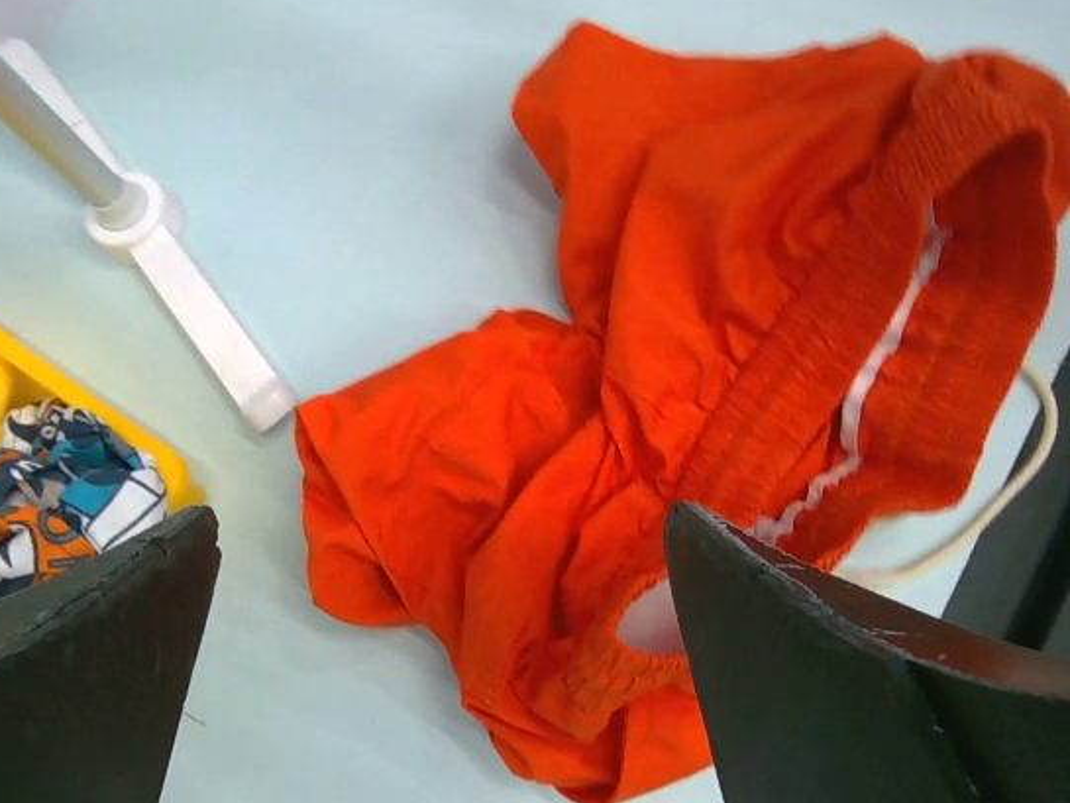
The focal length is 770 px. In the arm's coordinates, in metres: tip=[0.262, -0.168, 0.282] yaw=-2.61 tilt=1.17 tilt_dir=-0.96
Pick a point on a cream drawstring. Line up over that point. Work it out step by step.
Cream drawstring: pixel (986, 517)
Spot straight below the gripper: (537, 594)
Offset right in the picture ≈ 0.220 m
Offset up in the picture ≈ 0.037 m
Picture right, in the arm's axes = (cos(yaw), sin(yaw)) = (cos(-2.61), sin(-2.61)) = (-0.862, -0.507)
Picture up, in the arm's axes = (-sin(yaw), cos(yaw)) = (0.507, -0.862)
Move = offset right * picture right + offset up * picture up = 0.220 * (-0.862, -0.507) + 0.037 * (0.507, -0.862) = (-0.171, -0.143) m
New position = tip + move = (0.262, -0.168) + (-0.171, -0.143) = (0.091, -0.311) m
Length of the move = sqrt((-0.171)^2 + (-0.143)^2) = 0.223 m
Lined up already (within 0.02 m)? 0.223 >= 0.02, so no
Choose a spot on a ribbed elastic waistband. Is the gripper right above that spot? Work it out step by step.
Ribbed elastic waistband: pixel (825, 328)
Spot straight below the gripper: (537, 594)
Offset right in the picture ≈ 0.143 m
Offset up in the picture ≈ 0.123 m
Picture right, in the arm's axes = (cos(yaw), sin(yaw)) = (cos(-2.61), sin(-2.61)) = (-0.862, -0.507)
Picture up, in the arm's axes = (-sin(yaw), cos(yaw)) = (0.507, -0.862)
Move = offset right * picture right + offset up * picture up = 0.143 * (-0.862, -0.507) + 0.123 * (0.507, -0.862) = (-0.061, -0.179) m
New position = tip + move = (0.262, -0.168) + (-0.061, -0.179) = (0.201, -0.347) m
Length of the move = sqrt((-0.061)^2 + (-0.179)^2) = 0.189 m
Lined up (within 0.02 m)? 0.189 >= 0.02, so no
